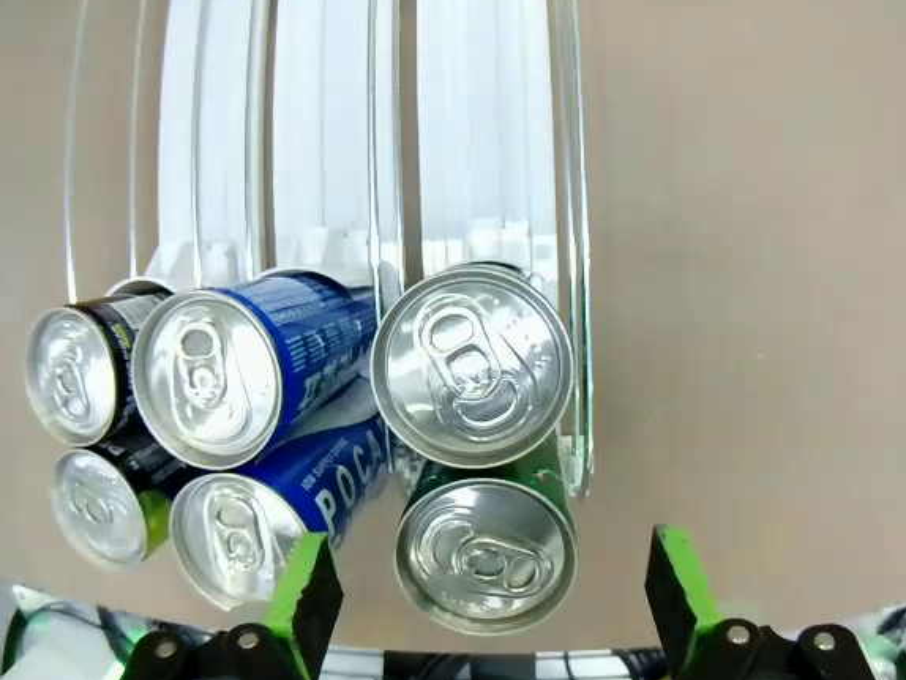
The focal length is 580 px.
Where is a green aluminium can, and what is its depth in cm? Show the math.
Pixel: (485, 540)
Opposite edges: (396, 562), (574, 526)
Apparent size = sqrt((574 - 396)**2 + (562 - 526)**2) = 182 px
True size ~ 5.1 cm
Distance from the camera = focal length * true size / apparent size = 580 * 5.1 / 182 = 16.3 cm
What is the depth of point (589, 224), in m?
0.27
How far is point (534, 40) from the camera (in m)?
0.25
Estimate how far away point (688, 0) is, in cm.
25.0
